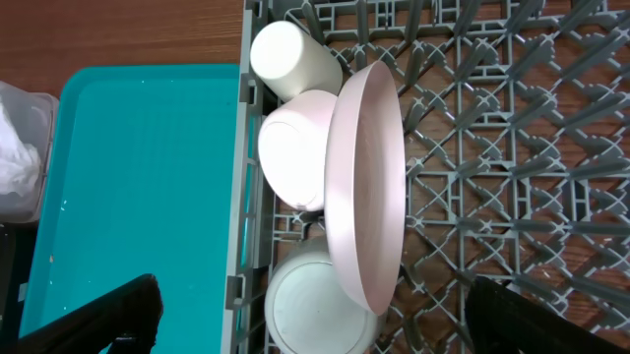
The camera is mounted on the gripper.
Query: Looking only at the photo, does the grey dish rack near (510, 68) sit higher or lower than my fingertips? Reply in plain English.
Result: In the photo, the grey dish rack near (510, 68) appears higher than the fingertips.
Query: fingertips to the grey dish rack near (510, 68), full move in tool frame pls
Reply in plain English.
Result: It's 20.8 centimetres to the right, 3.6 centimetres up and 28.3 centimetres forward.
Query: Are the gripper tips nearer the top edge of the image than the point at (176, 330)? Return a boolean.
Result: True.
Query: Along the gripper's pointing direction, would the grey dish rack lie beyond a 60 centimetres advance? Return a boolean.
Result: False
